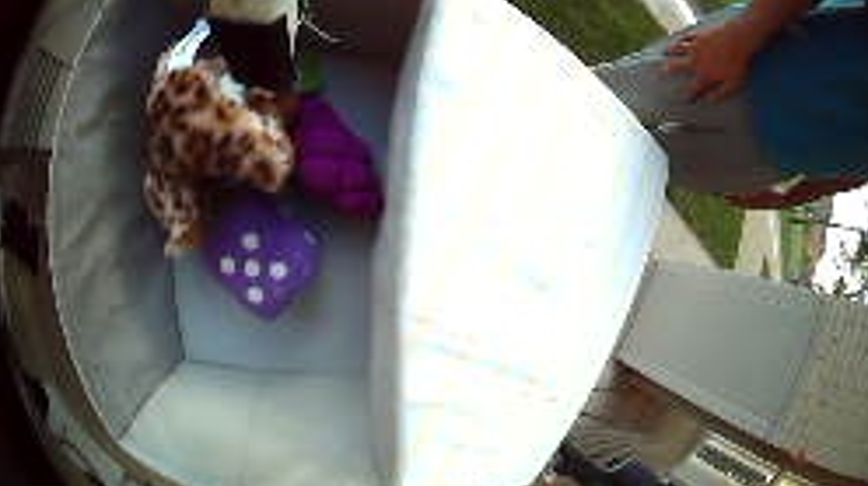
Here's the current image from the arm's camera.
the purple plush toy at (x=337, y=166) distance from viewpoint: 6.8 inches
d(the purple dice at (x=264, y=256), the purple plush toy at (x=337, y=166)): 3.2 inches
